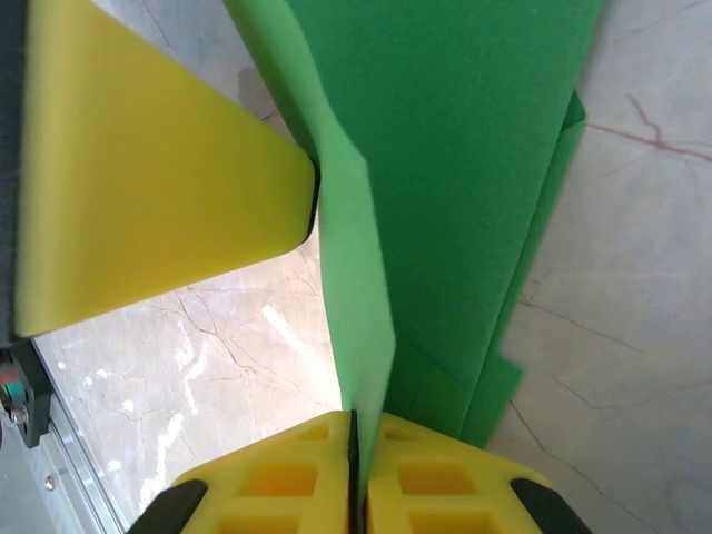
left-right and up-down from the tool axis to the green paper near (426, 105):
Right 0.4 inches, up 2.6 inches
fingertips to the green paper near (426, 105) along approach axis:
0.3 inches
